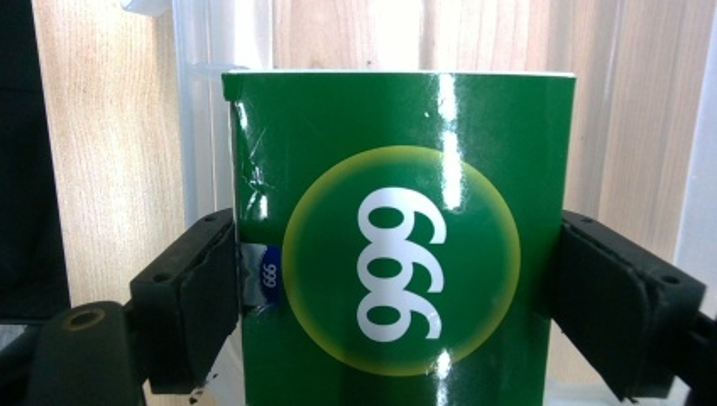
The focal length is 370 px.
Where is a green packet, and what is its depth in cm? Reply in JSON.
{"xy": [399, 166], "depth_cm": 7.7}
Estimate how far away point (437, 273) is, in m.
0.08
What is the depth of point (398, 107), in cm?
7.5
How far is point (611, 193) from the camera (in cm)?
20.0
